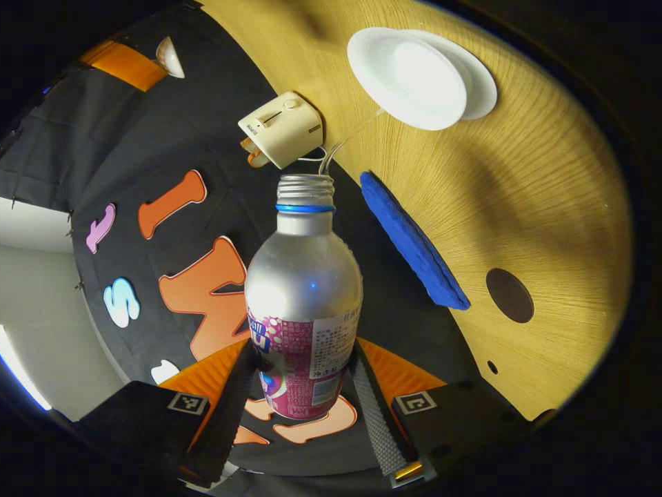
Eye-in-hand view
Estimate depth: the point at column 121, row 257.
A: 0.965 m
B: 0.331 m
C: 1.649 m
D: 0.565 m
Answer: D: 0.565 m
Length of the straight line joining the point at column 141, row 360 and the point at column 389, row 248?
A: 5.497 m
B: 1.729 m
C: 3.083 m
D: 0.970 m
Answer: D: 0.970 m
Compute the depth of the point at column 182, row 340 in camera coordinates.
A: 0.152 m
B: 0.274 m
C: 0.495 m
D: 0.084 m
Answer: C: 0.495 m
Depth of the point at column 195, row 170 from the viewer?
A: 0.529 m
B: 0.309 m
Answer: A: 0.529 m
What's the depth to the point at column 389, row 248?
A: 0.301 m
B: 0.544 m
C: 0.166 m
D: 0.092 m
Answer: B: 0.544 m
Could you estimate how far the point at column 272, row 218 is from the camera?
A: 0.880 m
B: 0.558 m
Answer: B: 0.558 m
